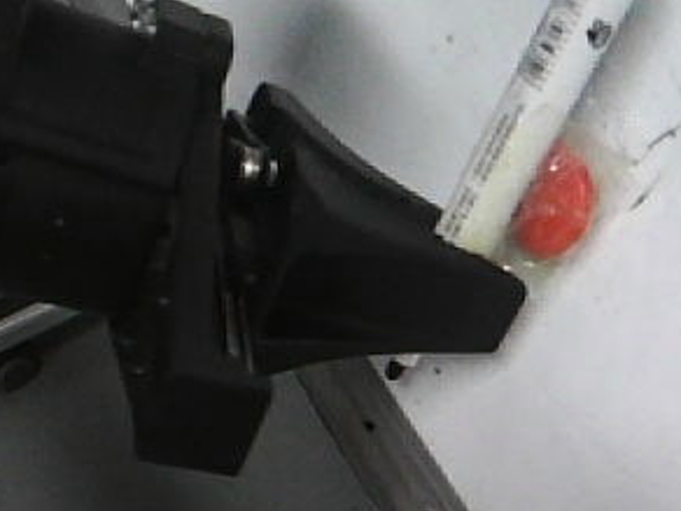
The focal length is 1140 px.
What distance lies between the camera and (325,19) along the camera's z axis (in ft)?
1.187

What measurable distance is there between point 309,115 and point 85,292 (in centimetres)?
6.5

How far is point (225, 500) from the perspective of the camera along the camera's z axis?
125.2 cm

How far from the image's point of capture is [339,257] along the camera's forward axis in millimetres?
255

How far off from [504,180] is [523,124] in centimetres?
1.4

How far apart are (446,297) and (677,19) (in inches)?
3.41

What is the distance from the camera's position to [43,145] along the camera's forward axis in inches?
9.03

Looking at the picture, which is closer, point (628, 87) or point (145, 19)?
point (145, 19)

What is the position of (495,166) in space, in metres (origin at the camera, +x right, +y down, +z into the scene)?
(0.038, -0.022, 0.279)

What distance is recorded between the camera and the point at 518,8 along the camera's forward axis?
0.306 meters

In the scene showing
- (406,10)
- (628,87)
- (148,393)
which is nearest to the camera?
(148,393)

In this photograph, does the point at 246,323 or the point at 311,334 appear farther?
the point at 311,334

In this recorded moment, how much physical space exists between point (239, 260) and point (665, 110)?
4.28 inches

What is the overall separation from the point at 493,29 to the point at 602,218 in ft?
0.214

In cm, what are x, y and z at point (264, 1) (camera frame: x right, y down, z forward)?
(-2.4, -8.3, 38.5)

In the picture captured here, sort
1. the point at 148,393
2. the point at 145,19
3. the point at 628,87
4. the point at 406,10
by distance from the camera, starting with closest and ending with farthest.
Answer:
1. the point at 148,393
2. the point at 145,19
3. the point at 628,87
4. the point at 406,10

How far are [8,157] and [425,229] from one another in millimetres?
97

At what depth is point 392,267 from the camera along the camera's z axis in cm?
26.3

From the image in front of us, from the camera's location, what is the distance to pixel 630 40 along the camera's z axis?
11.01 inches

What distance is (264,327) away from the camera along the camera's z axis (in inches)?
10.09

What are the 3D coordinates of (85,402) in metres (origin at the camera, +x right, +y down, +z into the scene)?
(-0.306, 0.178, 1.408)

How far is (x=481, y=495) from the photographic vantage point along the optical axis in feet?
0.981
